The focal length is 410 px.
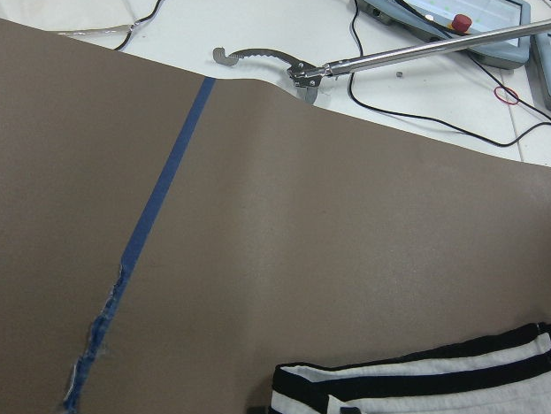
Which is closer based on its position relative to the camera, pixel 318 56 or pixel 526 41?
pixel 318 56

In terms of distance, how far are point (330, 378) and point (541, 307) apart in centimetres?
17.7

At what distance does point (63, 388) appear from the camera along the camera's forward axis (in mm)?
215

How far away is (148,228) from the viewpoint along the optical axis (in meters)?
0.277

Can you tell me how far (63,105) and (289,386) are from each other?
0.270 m

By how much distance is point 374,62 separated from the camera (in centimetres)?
57.0

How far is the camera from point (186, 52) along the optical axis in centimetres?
55.7

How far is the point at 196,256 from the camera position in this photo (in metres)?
0.272

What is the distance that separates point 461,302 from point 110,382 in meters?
0.233

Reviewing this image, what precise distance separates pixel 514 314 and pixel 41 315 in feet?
1.021

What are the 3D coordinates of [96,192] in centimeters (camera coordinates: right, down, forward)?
(-12.4, -1.0, 28.6)

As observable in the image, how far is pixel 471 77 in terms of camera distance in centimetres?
65.7

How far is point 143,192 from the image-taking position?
29.3 cm

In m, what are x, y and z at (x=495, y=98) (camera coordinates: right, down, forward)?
(0.341, -0.168, 0.637)

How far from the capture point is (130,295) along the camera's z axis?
0.250m

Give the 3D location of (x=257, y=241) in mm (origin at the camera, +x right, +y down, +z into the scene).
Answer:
(-12, 24, 288)

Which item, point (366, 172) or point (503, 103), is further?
point (503, 103)

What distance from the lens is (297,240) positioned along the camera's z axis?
0.965 feet

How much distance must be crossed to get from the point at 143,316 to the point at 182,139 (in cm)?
14.6

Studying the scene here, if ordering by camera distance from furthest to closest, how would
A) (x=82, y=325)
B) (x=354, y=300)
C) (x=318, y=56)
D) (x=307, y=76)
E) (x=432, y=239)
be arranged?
(x=318, y=56)
(x=307, y=76)
(x=432, y=239)
(x=354, y=300)
(x=82, y=325)

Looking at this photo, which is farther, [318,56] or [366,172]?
[318,56]

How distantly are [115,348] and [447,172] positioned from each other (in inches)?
11.71

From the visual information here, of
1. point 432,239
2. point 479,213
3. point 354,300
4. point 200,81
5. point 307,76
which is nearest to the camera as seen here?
point 354,300
